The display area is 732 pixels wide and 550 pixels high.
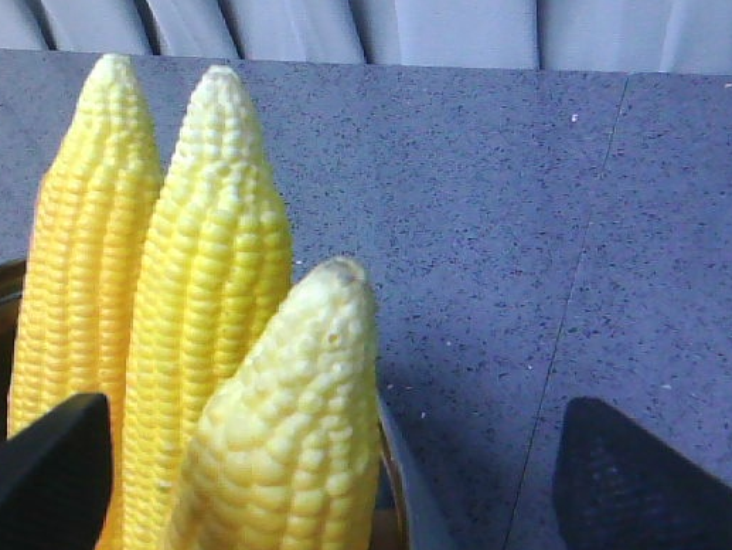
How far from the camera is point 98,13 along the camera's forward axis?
62.0 centimetres

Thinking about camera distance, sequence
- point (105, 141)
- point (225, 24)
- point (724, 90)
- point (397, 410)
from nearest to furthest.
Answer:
point (105, 141) < point (397, 410) < point (724, 90) < point (225, 24)

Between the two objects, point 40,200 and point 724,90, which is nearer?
point 40,200

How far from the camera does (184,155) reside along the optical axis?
0.569 ft

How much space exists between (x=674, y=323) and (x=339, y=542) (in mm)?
260

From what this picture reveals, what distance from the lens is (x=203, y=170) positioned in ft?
0.56

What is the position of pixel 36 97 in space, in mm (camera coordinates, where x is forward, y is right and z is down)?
(622, -294, -159)

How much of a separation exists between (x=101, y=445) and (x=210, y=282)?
2.67 inches

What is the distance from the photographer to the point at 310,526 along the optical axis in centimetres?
13.0

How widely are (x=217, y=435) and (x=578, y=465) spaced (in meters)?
0.06

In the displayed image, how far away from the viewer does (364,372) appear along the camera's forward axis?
0.13 meters

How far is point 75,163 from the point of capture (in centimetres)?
20.3

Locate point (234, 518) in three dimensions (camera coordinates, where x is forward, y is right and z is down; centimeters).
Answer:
(13.0, -2.4, 4.5)

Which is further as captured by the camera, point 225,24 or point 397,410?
point 225,24

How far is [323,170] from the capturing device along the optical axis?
0.47 meters

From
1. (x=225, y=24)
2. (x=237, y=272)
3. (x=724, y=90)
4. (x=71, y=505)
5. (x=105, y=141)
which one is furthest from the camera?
(x=225, y=24)

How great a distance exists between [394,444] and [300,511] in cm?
5.1

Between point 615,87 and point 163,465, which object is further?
point 615,87

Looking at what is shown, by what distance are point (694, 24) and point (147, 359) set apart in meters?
0.40

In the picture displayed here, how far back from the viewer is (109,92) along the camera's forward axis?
0.20 meters

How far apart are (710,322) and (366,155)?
23.5cm

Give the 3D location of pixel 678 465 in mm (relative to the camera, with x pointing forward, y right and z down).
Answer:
(96, 42, 25)

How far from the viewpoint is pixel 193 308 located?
17.4 centimetres
